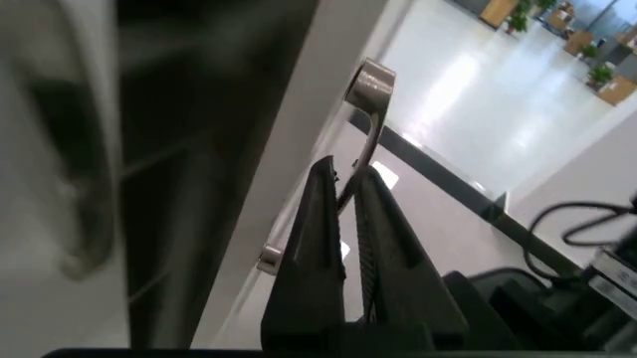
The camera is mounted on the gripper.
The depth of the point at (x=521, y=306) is 10 in.
